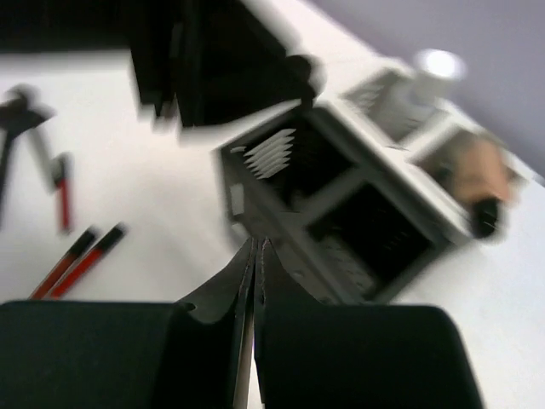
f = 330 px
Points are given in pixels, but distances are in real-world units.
Q: What's the length of the vector from the spot at 324,360 to the spot at 283,251? Answer in a sentence.
A: Measured point to point, the spot at 324,360 and the spot at 283,251 are 25.8 cm apart.
Q: distance from camera to the spot at 283,251? Answer in a sentence.
A: The estimated depth of the spot at 283,251 from the camera is 28.7 cm.
Q: Estimate, in the real 3D scene, the distance from the spot at 97,40 to the spot at 59,142. Answer in a sentence.
A: The 3D distance between the spot at 97,40 and the spot at 59,142 comes to 36.2 cm.
Q: Checking: how far is the spot at 324,232 from my camera right now? Answer in a sentence.
A: The depth of the spot at 324,232 is 36.3 cm.
